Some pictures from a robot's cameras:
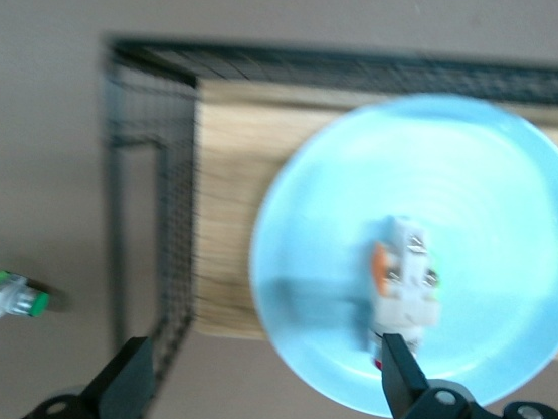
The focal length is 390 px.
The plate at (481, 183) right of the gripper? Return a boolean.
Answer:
true
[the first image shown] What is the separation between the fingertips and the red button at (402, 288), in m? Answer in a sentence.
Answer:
The straight-line distance between the gripper tips and the red button at (402, 288) is 0.072 m.
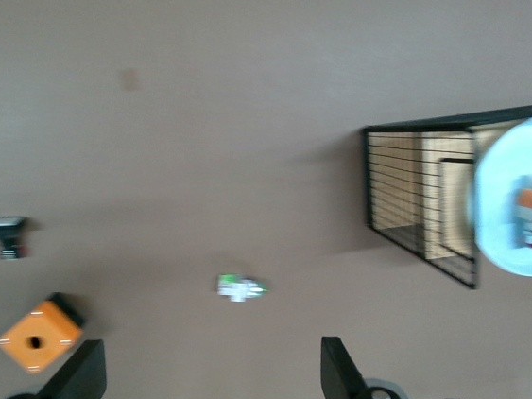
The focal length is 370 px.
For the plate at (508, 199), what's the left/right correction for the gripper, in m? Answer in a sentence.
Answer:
To line the gripper up with the plate at (508, 199), it needs to move 0.316 m right.
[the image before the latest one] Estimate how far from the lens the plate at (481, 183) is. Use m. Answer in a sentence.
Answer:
The distance from the camera to the plate at (481, 183) comes out to 0.217 m.
